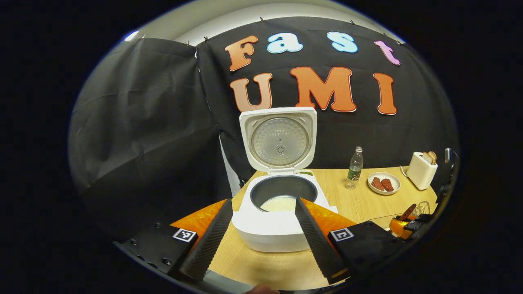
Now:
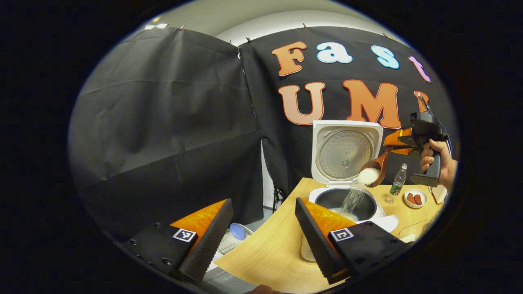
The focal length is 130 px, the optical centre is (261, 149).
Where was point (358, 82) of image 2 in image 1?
[307, 68]
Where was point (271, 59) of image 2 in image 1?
[224, 55]
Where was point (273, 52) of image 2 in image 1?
[226, 48]
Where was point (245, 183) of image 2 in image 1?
[208, 177]
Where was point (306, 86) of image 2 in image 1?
[254, 78]
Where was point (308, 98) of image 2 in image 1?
[257, 89]
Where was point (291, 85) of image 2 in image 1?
[240, 79]
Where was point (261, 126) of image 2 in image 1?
[217, 121]
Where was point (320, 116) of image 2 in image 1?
[269, 105]
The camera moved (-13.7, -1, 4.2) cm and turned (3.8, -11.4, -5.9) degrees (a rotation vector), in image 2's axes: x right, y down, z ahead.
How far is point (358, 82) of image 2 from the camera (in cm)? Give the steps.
In image 1: (307, 68)
Lens distortion: too large to triangulate
Estimated depth ≈ 50.1 cm
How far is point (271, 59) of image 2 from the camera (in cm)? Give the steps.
In image 1: (224, 55)
Lens distortion: too large to triangulate
Estimated depth ≈ 82.7 cm
